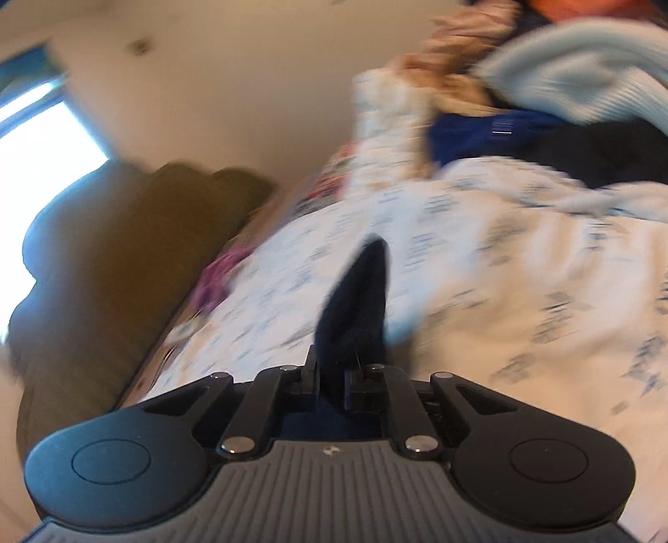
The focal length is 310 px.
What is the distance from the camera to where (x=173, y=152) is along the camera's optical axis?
4.962 ft

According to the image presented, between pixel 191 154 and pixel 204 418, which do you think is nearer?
pixel 204 418

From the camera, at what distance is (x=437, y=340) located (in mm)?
175

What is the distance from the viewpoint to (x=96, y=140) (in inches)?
46.17

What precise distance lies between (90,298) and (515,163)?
1.332m

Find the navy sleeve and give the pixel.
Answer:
(355, 301)

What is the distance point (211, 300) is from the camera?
0.838m

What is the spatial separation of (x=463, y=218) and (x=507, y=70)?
27.3cm

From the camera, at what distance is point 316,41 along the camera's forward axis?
133.3 centimetres

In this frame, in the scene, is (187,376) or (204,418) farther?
(187,376)

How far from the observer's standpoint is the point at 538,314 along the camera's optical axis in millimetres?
138

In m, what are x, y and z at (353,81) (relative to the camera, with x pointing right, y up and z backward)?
(0.121, 1.077, -1.443)

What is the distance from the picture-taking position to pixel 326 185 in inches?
34.08

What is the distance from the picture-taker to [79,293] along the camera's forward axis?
0.920m

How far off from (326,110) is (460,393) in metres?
1.818

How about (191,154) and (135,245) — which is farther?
(191,154)

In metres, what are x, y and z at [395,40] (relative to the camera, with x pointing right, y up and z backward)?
(0.327, 1.233, -1.233)

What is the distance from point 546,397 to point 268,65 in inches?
76.52
